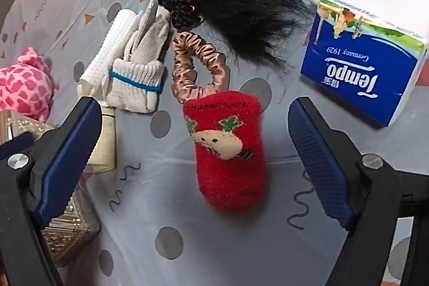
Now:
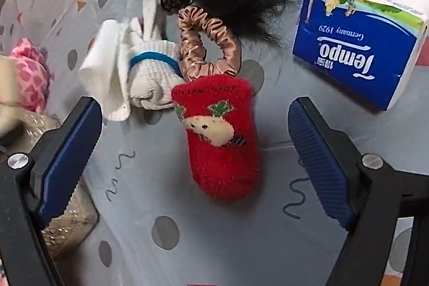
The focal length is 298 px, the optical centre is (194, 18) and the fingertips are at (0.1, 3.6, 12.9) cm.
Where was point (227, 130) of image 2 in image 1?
[236, 144]
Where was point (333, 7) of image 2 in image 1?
[341, 30]
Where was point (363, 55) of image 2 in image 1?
[367, 75]
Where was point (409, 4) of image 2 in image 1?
[411, 28]
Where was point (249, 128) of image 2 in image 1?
[257, 143]
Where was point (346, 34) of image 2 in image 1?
[352, 55]
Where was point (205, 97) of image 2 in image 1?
[216, 112]
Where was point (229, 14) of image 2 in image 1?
[238, 35]
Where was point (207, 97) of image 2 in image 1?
[218, 112]
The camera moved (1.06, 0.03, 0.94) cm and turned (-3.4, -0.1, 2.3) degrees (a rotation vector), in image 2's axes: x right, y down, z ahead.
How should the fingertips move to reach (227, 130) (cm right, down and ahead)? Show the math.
Same point in image 1: (236, 144)
Lens distortion: too large to triangulate
Depth ~ 18.1 cm
Right of the camera ~ 2.1 cm
Down from the camera ~ 7.2 cm
Offset = (right, down, depth) - fingertips = (2.1, 7.2, 18.1) - (0.1, 3.6, 12.9) = (2.0, 3.6, 5.2) cm
Between the fingers? no
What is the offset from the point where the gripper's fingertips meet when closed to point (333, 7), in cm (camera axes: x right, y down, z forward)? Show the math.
Same point in image 1: (341, 30)
Lens distortion: too large to triangulate
Depth ~ 14.9 cm
Right of the camera ~ 7.5 cm
Down from the camera ~ -0.6 cm
Offset = (right, down, depth) - fingertips = (7.5, -0.6, 14.9) - (0.1, 3.6, 12.9) = (7.4, -4.2, 2.0) cm
Between the fingers? no
